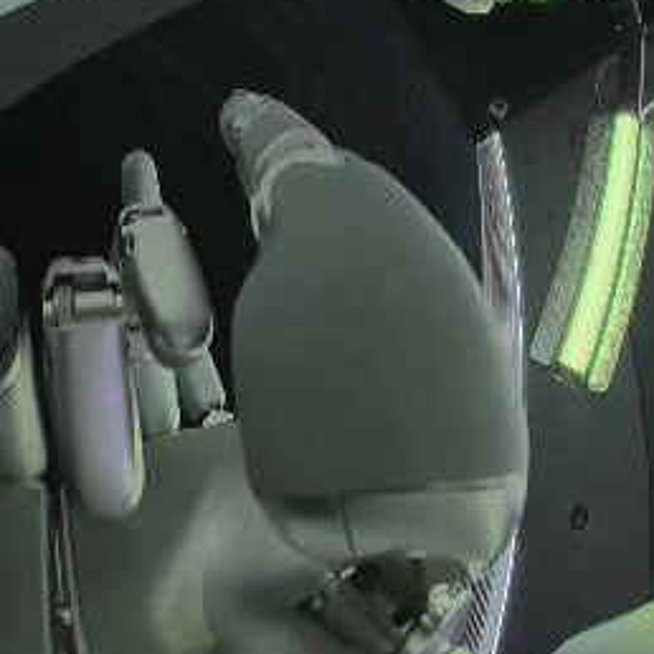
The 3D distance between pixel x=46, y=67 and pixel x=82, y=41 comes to 4.5 cm.
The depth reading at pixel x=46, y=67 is 19.3 cm.
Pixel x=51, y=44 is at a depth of 17.6 cm.
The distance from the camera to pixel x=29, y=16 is 13.2 cm.
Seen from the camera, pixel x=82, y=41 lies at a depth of 21.5 cm.
